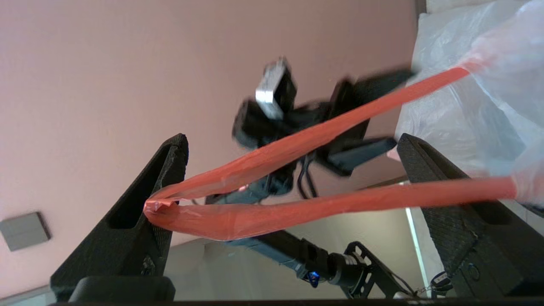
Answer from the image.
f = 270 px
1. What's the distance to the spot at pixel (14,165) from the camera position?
703 millimetres
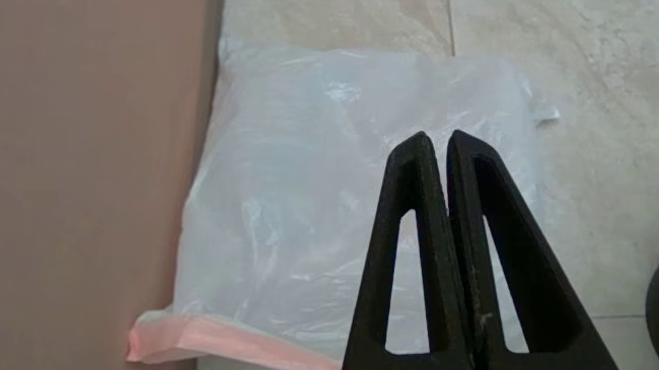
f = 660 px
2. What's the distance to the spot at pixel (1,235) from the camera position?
308 millimetres
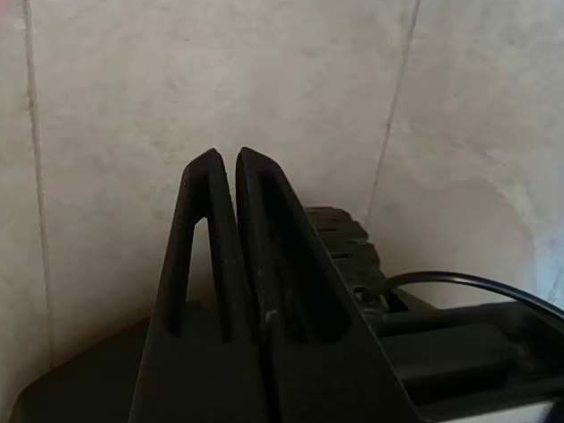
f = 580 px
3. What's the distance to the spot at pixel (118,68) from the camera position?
386 millimetres
